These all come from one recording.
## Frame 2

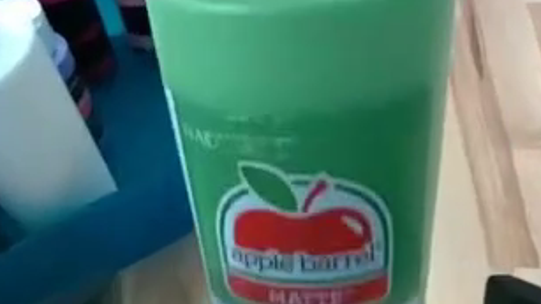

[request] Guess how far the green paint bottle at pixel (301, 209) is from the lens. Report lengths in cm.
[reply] 8.9 cm
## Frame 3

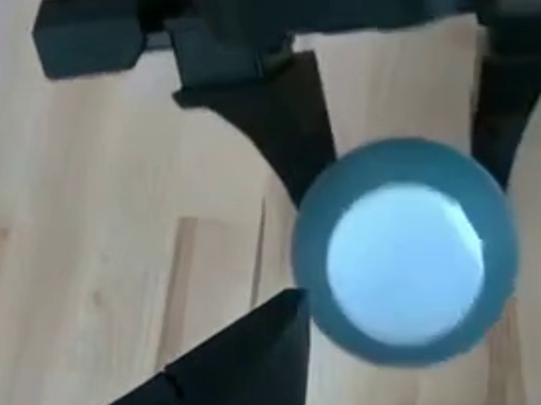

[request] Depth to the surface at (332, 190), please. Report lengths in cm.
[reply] 14.2 cm
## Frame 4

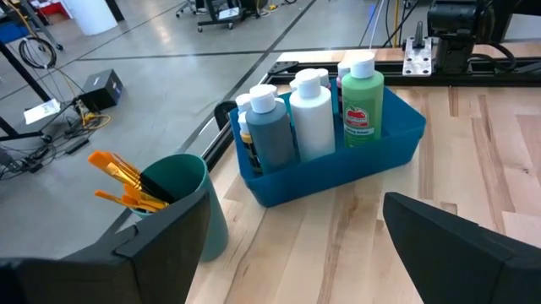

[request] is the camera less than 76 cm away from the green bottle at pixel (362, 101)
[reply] yes
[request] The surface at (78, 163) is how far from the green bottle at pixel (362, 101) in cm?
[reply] 244.5 cm
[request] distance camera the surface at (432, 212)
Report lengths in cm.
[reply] 8.4 cm
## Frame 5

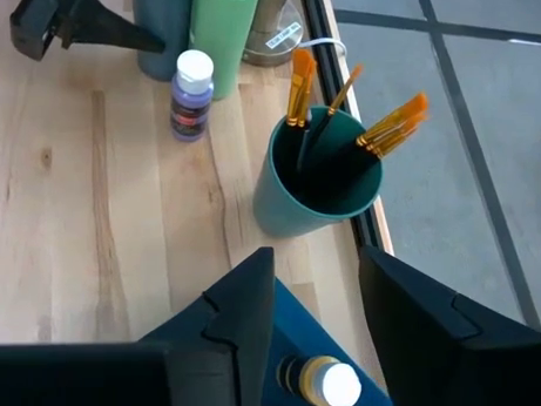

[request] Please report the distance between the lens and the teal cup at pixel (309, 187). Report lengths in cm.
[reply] 33.3 cm
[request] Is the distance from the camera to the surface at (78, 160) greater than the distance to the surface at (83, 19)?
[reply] yes
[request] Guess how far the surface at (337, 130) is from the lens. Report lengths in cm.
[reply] 29.0 cm
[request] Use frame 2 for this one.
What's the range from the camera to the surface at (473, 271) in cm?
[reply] 28.0 cm
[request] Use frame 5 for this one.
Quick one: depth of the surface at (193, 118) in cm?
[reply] 33.8 cm
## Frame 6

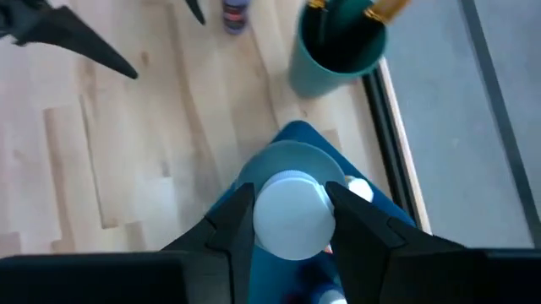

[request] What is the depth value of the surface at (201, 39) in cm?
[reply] 35.9 cm
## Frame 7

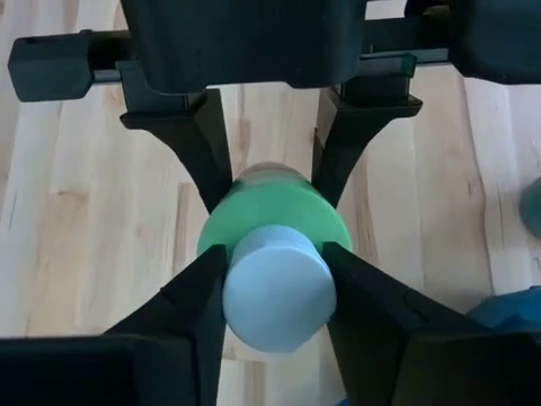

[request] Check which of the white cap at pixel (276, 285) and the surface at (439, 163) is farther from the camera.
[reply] the surface at (439, 163)
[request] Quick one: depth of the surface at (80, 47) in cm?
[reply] 12.0 cm
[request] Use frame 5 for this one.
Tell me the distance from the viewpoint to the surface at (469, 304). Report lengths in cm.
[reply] 7.0 cm
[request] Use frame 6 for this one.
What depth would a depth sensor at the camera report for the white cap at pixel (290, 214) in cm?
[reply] 8.9 cm
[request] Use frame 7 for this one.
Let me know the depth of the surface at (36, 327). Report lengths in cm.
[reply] 31.9 cm
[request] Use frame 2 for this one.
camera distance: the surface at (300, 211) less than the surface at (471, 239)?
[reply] yes
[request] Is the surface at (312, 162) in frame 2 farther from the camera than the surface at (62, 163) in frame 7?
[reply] no
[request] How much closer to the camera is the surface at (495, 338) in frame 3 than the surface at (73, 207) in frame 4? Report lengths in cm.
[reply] 145.7 cm
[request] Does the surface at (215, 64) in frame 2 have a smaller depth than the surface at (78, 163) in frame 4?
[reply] yes
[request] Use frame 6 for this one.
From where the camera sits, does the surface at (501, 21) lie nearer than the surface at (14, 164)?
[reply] no
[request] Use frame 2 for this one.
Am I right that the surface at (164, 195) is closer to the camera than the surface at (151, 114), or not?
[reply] yes
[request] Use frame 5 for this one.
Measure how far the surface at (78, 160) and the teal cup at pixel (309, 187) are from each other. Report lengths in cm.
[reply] 20.5 cm
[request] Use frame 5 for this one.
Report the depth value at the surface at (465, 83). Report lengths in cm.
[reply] 172.3 cm
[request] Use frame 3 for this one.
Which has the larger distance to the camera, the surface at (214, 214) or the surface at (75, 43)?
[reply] the surface at (214, 214)
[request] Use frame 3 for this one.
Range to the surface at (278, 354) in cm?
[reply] 8.5 cm
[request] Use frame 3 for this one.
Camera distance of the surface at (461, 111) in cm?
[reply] 34.8 cm
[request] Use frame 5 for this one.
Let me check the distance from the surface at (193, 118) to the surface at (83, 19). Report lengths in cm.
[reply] 10.7 cm
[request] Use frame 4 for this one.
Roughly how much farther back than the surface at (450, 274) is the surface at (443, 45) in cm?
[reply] 40.7 cm
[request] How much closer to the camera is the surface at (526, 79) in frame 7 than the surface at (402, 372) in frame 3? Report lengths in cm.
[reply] 19.9 cm
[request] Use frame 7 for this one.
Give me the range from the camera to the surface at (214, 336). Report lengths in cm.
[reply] 8.0 cm
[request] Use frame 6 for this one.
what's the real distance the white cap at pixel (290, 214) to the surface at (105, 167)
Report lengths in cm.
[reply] 31.4 cm
